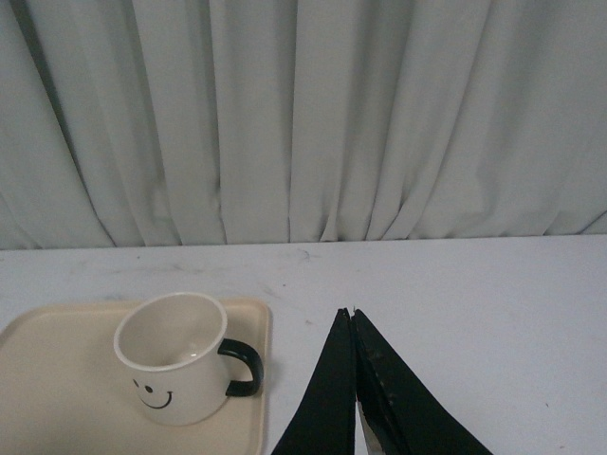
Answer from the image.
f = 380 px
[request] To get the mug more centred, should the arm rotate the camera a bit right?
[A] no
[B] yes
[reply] [A]
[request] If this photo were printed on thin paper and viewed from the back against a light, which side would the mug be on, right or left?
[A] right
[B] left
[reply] [A]
